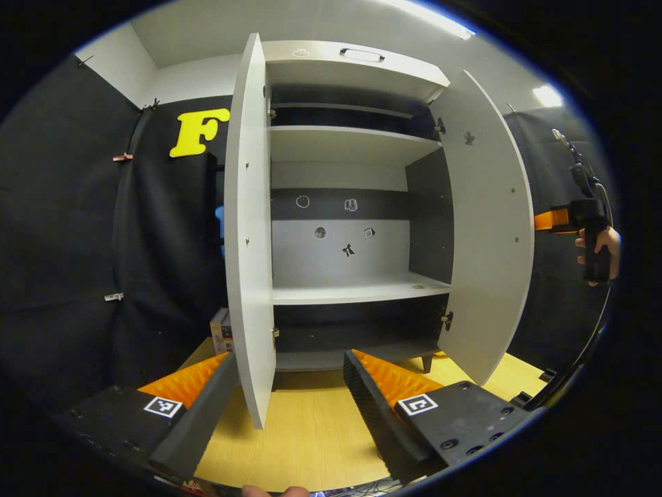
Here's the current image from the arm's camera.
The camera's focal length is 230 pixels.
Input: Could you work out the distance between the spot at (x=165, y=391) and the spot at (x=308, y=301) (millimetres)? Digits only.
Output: 408
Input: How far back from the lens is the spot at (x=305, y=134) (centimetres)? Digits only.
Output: 49.8
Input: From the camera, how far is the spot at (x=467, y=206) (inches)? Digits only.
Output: 18.3
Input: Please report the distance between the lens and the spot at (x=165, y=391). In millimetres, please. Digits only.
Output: 66
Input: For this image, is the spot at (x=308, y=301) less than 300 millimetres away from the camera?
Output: no
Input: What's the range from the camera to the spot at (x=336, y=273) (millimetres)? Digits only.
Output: 751
